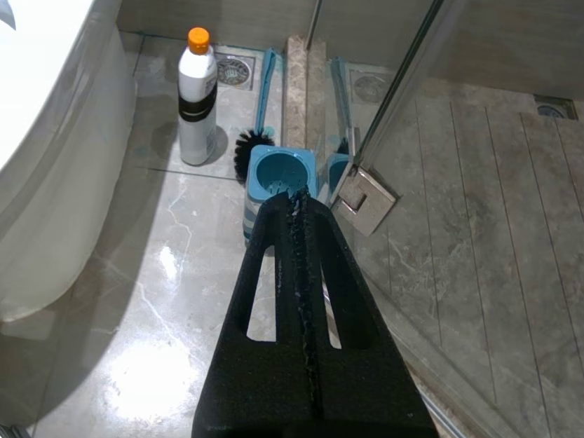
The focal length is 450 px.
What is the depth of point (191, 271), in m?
0.77
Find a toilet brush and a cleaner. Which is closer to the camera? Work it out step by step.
Toilet brush: at (257, 118), depth ≈ 91.9 cm
Cleaner: at (197, 97), depth ≈ 72.4 cm
Comparison: 72.4 < 91.9
Answer: cleaner
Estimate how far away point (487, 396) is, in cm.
68.7
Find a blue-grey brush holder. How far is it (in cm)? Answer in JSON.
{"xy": [281, 177], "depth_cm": 72.7}
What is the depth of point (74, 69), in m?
0.45
